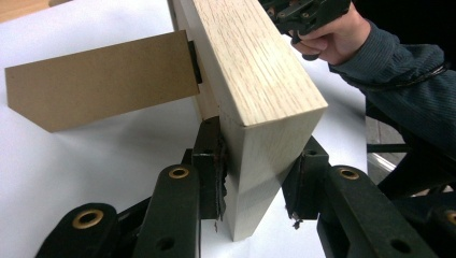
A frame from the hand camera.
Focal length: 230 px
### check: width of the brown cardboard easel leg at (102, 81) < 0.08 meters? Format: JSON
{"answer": true}

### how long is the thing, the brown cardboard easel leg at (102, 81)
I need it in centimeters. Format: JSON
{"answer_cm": 16}

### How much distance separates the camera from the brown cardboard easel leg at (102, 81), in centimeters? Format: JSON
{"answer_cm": 18}

